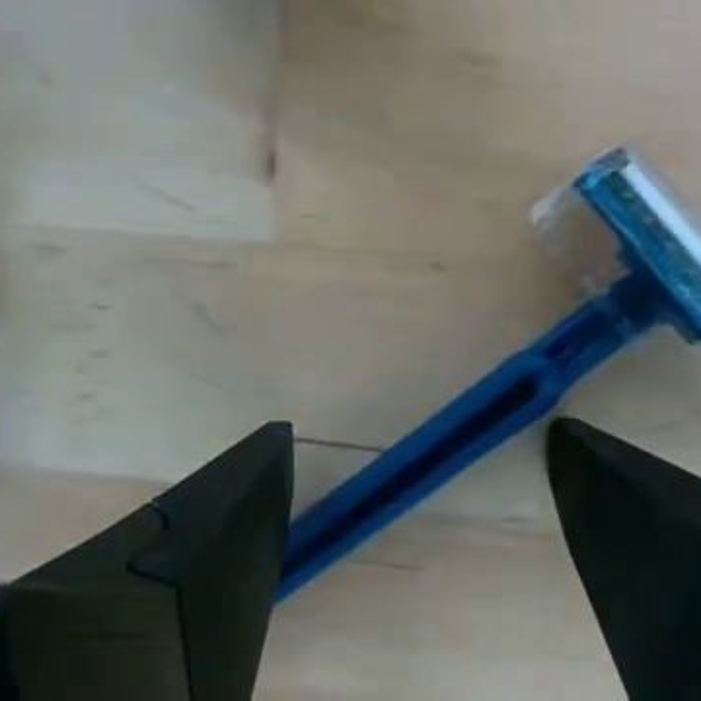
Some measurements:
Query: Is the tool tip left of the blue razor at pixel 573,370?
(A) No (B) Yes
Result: B
